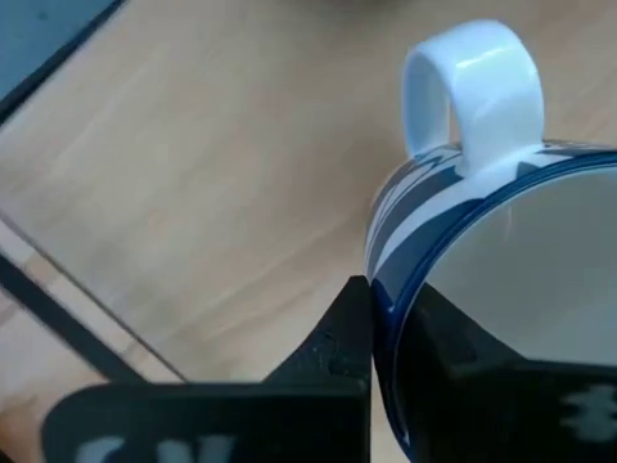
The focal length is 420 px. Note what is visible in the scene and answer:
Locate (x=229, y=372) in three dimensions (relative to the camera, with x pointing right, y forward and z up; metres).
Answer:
(-0.038, 0.202, -0.068)

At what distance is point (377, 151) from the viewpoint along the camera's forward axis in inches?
7.60

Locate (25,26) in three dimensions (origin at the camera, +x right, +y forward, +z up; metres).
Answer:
(-0.736, 1.105, 0.534)

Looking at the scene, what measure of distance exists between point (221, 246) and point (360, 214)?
67 millimetres

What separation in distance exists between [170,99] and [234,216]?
2.31 inches

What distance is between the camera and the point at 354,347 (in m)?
0.07

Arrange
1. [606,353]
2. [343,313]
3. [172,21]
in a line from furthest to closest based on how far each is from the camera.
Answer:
[172,21] > [606,353] > [343,313]

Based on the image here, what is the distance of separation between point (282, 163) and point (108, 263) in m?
0.09

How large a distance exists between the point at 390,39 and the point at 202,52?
85 mm

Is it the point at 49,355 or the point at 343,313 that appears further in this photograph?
the point at 49,355

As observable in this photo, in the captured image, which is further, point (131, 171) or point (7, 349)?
point (7, 349)

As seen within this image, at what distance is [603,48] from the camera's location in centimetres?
19.0

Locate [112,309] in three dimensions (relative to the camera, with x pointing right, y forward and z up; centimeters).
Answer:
(-9.1, 19.6, -3.6)

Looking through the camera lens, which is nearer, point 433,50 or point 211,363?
point 433,50

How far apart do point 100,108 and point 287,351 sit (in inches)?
5.49

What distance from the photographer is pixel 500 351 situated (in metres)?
0.06

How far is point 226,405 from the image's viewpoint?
0.04 meters

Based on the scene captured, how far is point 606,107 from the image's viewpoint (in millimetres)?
194

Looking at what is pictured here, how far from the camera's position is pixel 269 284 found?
19.7 cm

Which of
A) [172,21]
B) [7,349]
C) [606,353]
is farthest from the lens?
[7,349]

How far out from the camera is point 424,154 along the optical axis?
125 mm

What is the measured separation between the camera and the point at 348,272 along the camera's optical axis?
0.650 feet

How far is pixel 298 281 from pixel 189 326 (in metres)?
0.06
